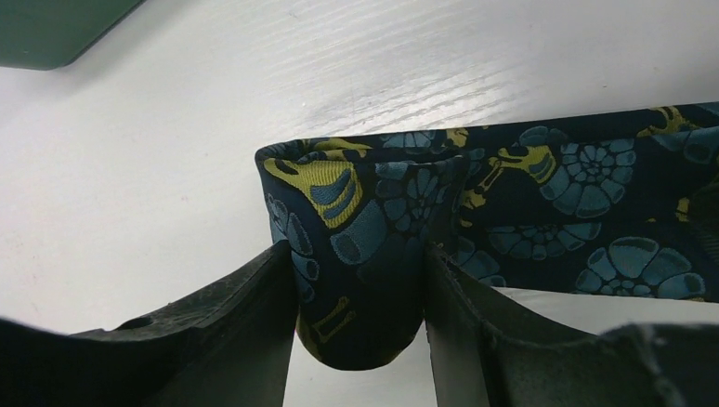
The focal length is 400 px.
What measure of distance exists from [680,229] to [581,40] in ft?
0.273

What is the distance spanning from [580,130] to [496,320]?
11.4 centimetres

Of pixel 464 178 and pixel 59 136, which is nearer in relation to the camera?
pixel 464 178

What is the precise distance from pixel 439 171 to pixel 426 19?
0.083 meters

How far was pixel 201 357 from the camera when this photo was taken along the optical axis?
0.066m

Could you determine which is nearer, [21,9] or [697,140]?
[697,140]

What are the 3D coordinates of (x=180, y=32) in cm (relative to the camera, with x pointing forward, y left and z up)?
(20.7, 9.1, 8.7)

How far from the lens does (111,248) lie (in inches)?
9.45

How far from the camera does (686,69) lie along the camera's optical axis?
0.489 feet

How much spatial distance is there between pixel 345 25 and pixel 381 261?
117mm

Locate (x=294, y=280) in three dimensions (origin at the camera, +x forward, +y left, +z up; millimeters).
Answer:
(130, 21, -25)

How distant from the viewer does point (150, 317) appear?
8.1cm

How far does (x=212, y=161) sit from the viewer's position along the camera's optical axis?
0.698ft

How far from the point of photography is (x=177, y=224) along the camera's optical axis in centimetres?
22.5

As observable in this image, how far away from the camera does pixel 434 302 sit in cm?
11.3

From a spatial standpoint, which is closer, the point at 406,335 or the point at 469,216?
the point at 406,335

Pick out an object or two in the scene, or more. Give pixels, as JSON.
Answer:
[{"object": "tie", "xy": [367, 257]}]

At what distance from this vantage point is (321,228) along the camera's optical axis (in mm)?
117
